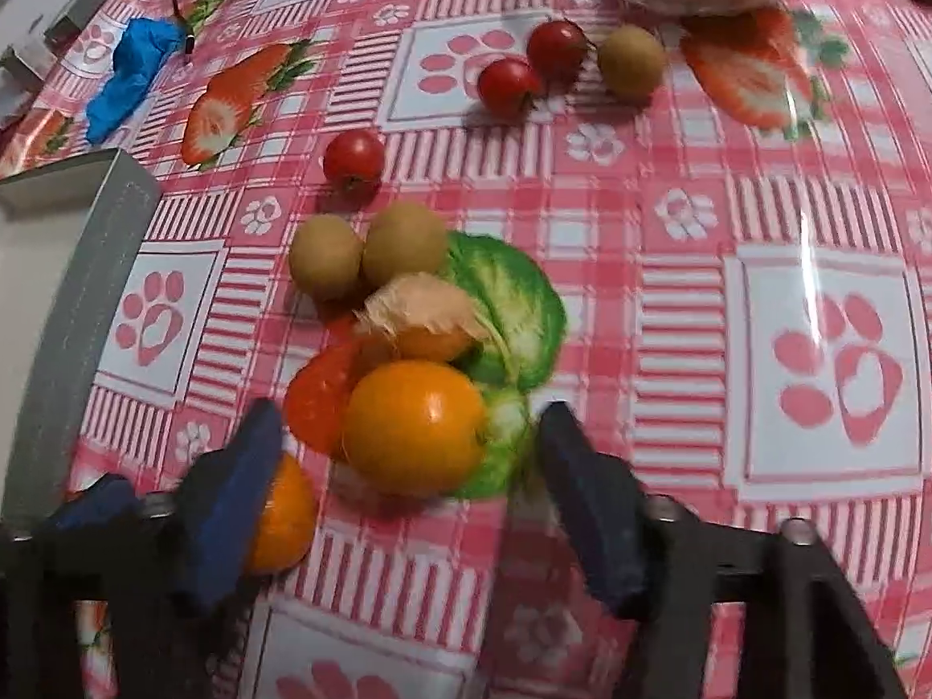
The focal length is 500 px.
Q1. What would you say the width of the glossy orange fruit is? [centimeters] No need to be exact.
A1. 3cm

